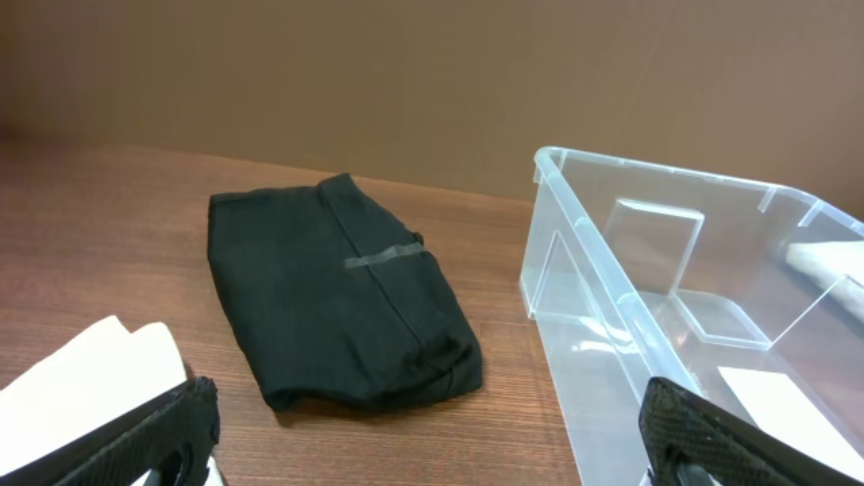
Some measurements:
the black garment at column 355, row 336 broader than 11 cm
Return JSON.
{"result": true}
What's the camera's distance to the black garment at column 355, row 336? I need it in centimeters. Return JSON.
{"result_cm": 29.4}
